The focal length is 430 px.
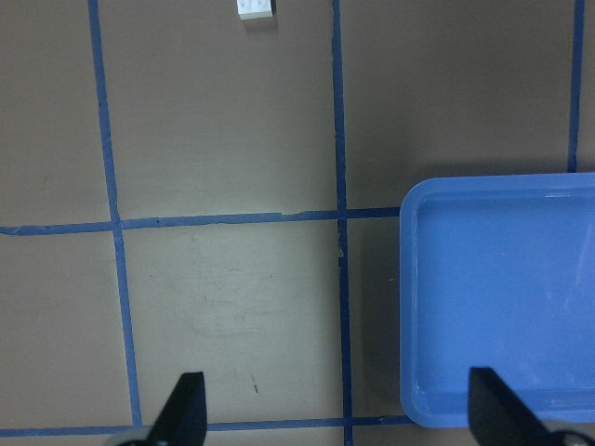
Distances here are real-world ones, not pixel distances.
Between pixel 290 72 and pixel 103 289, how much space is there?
30.6 cm

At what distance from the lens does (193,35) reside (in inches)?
16.96

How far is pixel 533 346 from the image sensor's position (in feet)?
1.553

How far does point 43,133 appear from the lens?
0.446 meters

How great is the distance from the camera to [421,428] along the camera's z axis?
0.490 m

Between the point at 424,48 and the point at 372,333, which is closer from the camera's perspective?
the point at 424,48

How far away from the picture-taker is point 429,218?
454 mm

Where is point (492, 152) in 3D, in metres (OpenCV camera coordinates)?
(0.199, -0.074, 0.445)

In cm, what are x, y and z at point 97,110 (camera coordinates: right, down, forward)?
(-20.8, -11.8, 44.2)

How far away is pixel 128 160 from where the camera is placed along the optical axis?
0.449m

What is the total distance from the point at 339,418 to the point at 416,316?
0.147 meters

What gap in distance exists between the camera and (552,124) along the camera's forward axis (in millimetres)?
441

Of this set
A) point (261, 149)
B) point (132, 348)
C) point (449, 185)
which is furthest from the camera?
point (132, 348)

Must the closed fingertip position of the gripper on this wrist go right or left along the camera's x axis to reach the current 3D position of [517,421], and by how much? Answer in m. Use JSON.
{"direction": "right", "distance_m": 0.044}

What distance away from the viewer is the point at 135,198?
1.493 feet

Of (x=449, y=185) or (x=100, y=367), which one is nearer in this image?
(x=449, y=185)

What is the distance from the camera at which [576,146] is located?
44.4cm

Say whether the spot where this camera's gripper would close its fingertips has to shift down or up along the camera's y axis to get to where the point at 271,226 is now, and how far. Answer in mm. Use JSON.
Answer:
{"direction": "up", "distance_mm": 56}

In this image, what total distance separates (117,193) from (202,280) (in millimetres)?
127

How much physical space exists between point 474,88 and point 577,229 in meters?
0.186

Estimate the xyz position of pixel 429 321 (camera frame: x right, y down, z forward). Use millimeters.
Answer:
(142, 106, 470)

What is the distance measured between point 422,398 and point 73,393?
391mm

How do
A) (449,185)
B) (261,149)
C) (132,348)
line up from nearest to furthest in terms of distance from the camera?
(449,185) → (261,149) → (132,348)

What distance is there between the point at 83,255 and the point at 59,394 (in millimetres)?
166

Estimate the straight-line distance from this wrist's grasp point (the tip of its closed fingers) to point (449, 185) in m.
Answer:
0.305

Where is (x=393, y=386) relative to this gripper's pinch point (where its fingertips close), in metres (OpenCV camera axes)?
(0.092, 0.124, 0.322)

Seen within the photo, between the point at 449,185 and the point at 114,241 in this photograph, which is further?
the point at 114,241
